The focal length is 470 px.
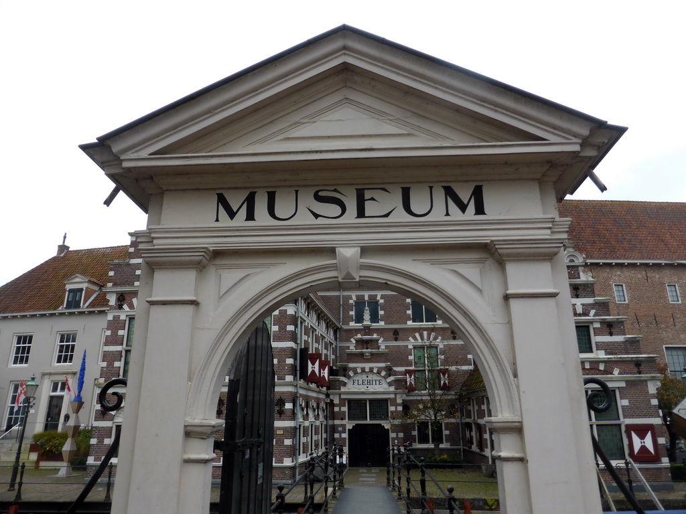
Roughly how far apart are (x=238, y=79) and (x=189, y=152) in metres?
0.80

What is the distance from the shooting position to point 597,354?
18.6 m

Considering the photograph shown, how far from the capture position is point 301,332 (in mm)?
19391

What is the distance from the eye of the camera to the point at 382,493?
42.9 feet

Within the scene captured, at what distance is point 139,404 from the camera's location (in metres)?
3.90

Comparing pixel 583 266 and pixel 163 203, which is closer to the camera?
pixel 163 203

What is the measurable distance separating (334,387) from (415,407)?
4.26m

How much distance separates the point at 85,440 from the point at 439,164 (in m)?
24.4

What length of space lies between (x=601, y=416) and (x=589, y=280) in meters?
5.30

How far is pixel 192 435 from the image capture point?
376cm

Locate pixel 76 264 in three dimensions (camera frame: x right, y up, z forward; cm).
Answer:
(-1709, -49, 3044)

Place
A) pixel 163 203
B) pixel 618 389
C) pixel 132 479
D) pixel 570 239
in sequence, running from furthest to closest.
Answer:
pixel 570 239, pixel 618 389, pixel 163 203, pixel 132 479

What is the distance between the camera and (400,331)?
25.4 metres

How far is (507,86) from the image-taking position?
4.00 meters

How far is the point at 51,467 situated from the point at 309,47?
85.6ft

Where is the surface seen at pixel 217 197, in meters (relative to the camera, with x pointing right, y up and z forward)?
(-1.14, 0.54, 4.31)

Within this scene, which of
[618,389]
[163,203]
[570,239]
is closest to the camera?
[163,203]

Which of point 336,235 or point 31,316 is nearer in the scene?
point 336,235

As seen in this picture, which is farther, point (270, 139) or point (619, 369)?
point (619, 369)

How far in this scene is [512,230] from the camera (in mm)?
3988

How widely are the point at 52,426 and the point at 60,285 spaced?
839 centimetres

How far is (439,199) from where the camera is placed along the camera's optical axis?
420cm

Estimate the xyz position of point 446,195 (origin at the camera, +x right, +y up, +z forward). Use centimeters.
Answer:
(92, 55, 420)
